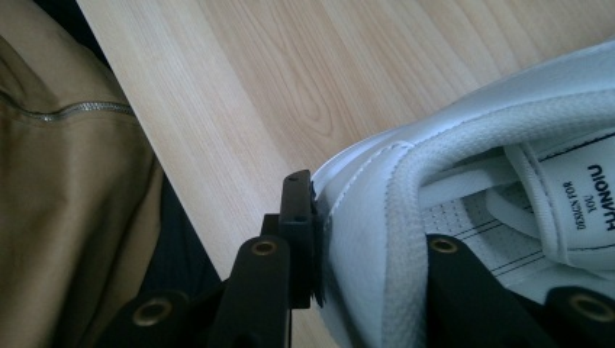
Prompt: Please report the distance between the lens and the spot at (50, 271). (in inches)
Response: 9.3 in.

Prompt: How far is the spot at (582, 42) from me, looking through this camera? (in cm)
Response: 19.0 cm.

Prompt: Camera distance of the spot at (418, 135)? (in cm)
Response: 8.3 cm.

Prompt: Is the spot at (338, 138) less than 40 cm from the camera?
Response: Yes.

